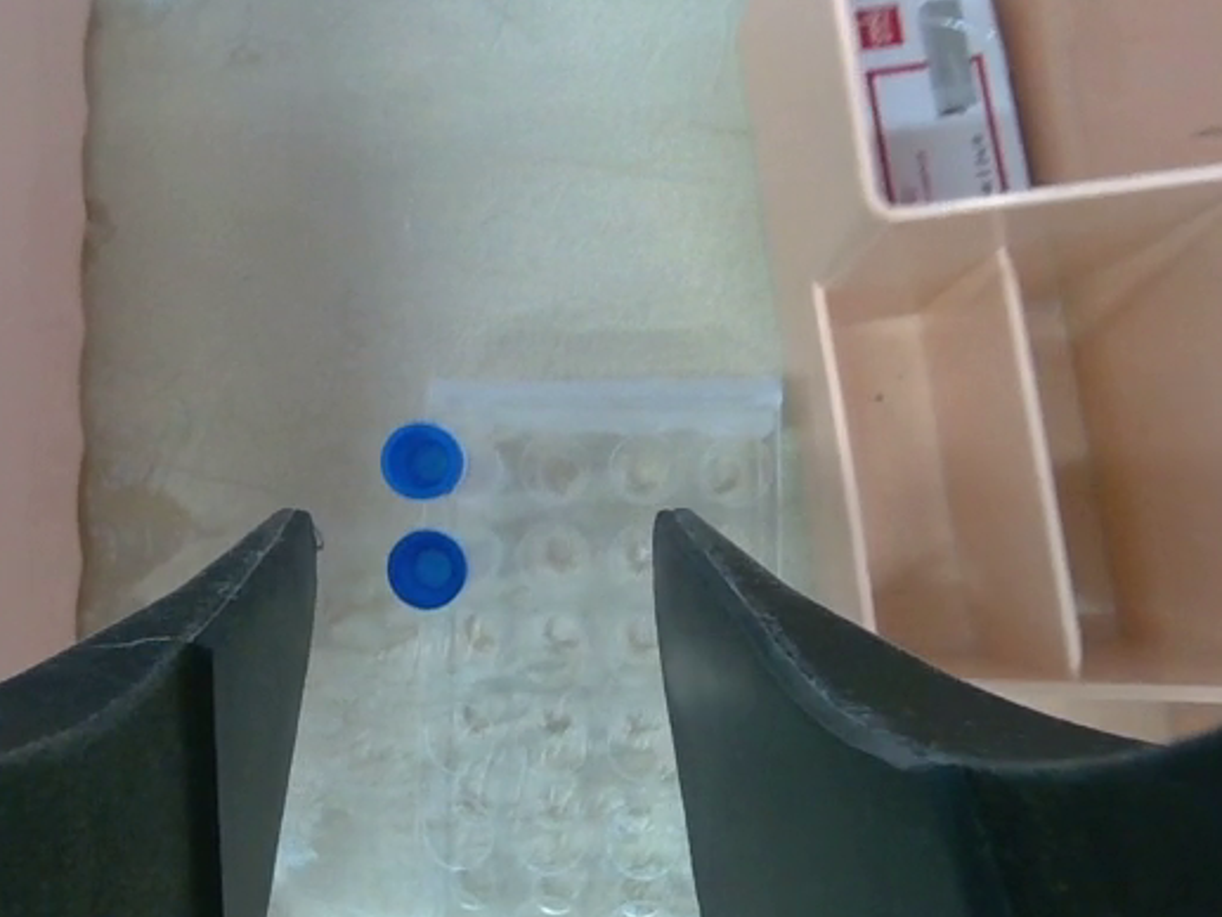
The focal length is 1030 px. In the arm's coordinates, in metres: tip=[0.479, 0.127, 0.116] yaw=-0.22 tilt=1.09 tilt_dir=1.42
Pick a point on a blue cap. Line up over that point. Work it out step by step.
Blue cap: at (429, 563)
Spot straight below the gripper: (538, 565)
Offset right in the image ≈ -0.010 m
Offset up in the image ≈ -0.004 m
Image right, in the arm's axes = (cos(yaw), sin(yaw)) = (cos(-0.22), sin(-0.22)) = (0.976, -0.218)
Image up, in the arm's axes = (-sin(yaw), cos(yaw)) = (0.218, 0.976)
Move = offset right · image right + offset up · image up = -0.010 · (0.976, -0.218) + (-0.004) · (0.218, 0.976) = (-0.011, -0.002) m
Target = tip + move = (0.479, 0.127) + (-0.011, -0.002) = (0.468, 0.125) m
Length of the move = √((-0.011)² + (-0.002)²) = 0.011 m
Lined up already (within 0.02 m)? 0.011 < 0.02, so yes
